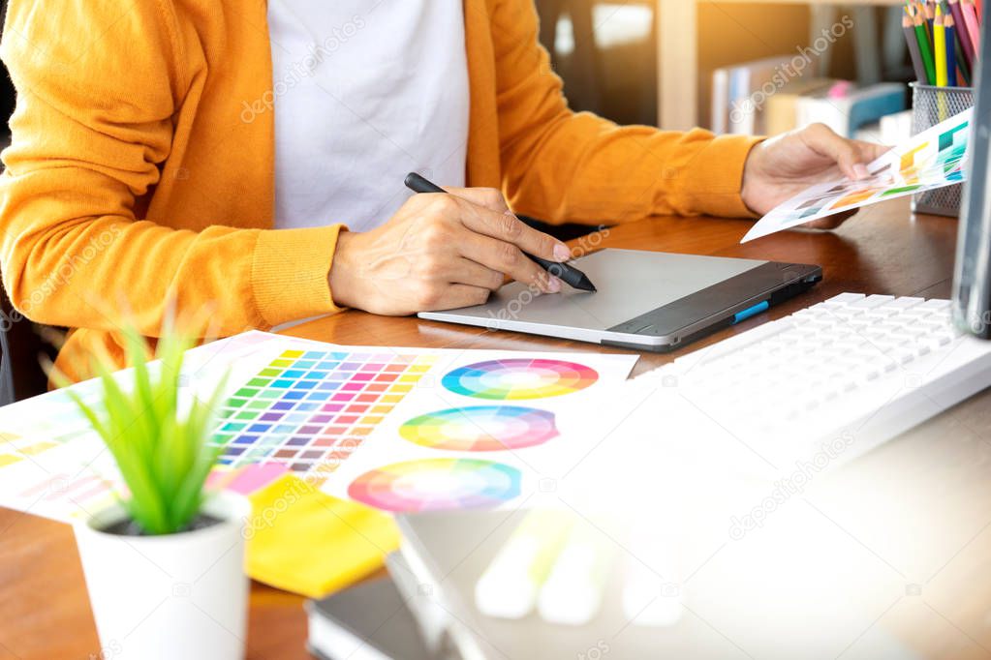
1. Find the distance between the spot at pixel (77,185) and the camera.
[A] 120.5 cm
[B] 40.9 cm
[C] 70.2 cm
[A] 120.5 cm
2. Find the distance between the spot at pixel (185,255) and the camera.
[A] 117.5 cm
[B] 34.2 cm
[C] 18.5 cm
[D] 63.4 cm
[A] 117.5 cm
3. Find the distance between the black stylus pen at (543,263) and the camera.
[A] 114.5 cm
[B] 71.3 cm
[A] 114.5 cm
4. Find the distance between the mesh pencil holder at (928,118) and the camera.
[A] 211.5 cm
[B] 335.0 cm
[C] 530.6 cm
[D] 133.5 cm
[D] 133.5 cm
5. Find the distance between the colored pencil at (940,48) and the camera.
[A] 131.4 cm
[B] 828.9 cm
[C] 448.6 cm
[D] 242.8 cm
[A] 131.4 cm
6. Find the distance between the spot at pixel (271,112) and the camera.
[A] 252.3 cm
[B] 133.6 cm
[B] 133.6 cm
